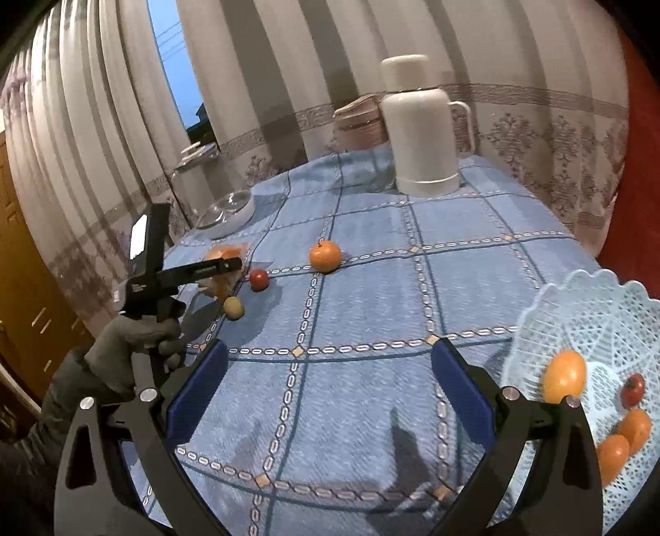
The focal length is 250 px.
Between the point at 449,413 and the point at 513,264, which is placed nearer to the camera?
the point at 449,413

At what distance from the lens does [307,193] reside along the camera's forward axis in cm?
54.6

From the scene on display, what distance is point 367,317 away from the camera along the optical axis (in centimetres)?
24.7

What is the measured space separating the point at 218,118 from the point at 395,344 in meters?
0.647

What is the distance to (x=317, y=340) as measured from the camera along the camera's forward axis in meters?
0.244

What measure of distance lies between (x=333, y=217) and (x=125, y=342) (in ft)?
1.181

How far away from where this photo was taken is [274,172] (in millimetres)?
677

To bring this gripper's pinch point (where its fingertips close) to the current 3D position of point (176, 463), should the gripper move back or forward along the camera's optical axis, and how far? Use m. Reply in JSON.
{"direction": "back", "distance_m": 0.086}

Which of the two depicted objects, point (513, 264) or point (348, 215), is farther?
point (348, 215)

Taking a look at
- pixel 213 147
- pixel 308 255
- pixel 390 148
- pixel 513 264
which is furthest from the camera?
pixel 213 147

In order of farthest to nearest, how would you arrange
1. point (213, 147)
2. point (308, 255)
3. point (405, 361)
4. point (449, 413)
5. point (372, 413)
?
point (213, 147) → point (308, 255) → point (405, 361) → point (372, 413) → point (449, 413)

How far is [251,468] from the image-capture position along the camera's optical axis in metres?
0.149

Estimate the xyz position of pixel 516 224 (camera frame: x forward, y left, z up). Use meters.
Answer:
(0.273, -0.261, 0.062)

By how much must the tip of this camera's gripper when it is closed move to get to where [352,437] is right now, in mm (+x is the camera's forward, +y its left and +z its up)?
(29, -18, -88)

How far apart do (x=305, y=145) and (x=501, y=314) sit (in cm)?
54.9

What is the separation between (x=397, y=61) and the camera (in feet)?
0.921

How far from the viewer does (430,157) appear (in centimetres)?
36.1

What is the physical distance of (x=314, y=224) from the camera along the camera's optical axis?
421mm

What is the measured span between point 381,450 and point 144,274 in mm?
268

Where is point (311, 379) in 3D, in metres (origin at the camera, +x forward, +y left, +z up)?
(0.211, 0.014, -0.097)

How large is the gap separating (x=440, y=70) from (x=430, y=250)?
1.692 ft

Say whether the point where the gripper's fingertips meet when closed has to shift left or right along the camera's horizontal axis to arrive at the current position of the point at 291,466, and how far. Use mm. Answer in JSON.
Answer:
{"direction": "left", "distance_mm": 28}

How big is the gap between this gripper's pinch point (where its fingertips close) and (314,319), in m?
0.140

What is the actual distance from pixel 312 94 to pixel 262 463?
2.072 ft

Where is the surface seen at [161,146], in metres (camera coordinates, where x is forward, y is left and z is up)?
(0.571, 0.492, 0.368)

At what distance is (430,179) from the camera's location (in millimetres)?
385

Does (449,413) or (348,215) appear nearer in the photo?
(449,413)
